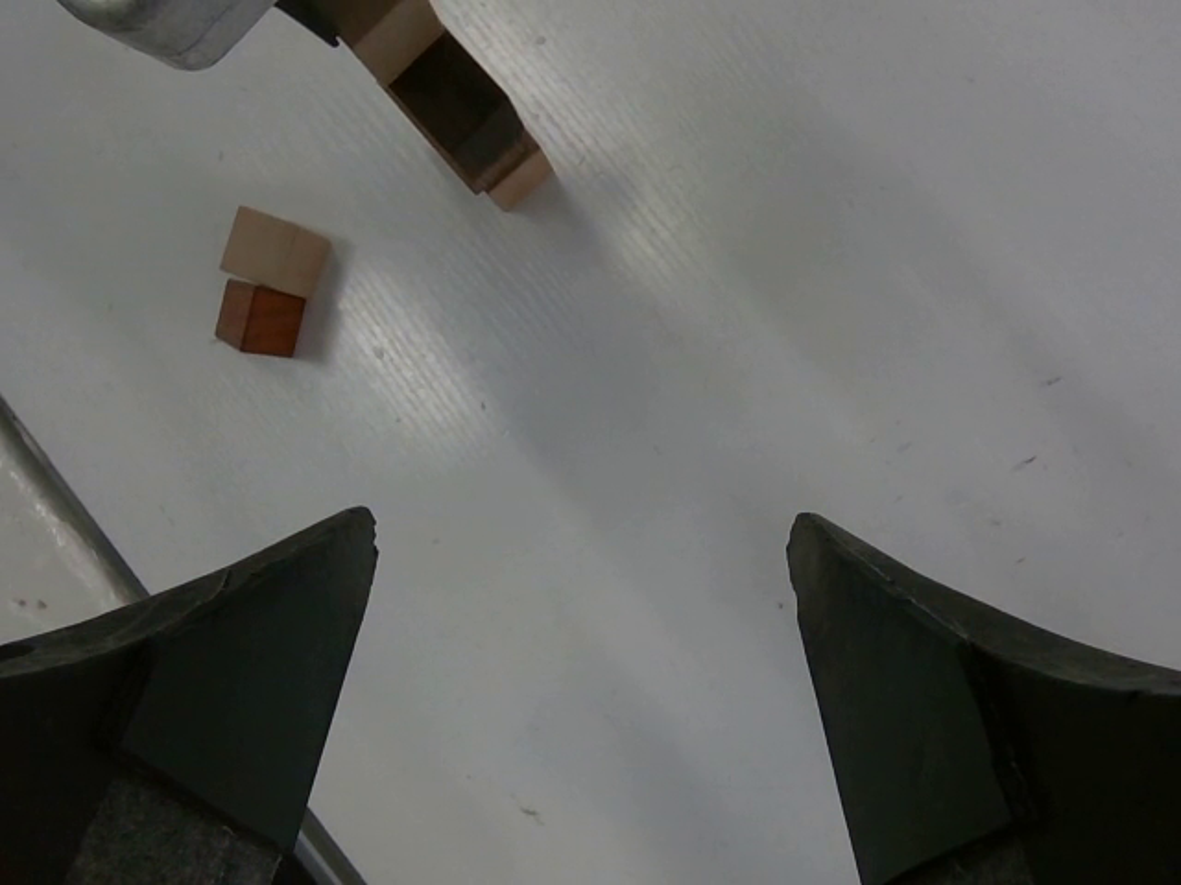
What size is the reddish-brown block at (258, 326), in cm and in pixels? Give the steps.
Real span ≈ 2.9 cm
Edge pixels: (252, 353), (267, 288)
Span in the image = √((267 - 252)² + (353 - 288)²) = 67 px
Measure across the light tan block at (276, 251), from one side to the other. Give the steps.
Real span ≈ 2.9 cm
Edge pixels: (265, 284), (287, 221)
Span in the image = √((287 - 265)² + (284 - 221)²) = 67 px
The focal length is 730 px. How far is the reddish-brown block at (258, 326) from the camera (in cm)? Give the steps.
Distance = focal length × real span / span in the image = 730 × 2.9 / 67 = 31.6 cm
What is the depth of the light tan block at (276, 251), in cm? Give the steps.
Distance = focal length × real span / span in the image = 730 × 2.9 / 67 = 31.6 cm
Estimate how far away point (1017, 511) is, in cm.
31.3
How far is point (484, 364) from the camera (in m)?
0.336
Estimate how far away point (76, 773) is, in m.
0.068
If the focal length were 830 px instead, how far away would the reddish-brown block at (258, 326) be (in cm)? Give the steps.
Distance = focal length × real span / span in the image = 830 × 2.9 / 67 = 35.9 cm
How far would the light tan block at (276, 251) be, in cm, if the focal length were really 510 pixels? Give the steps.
Distance = focal length × real span / span in the image = 510 × 2.9 / 67 = 22.1 cm
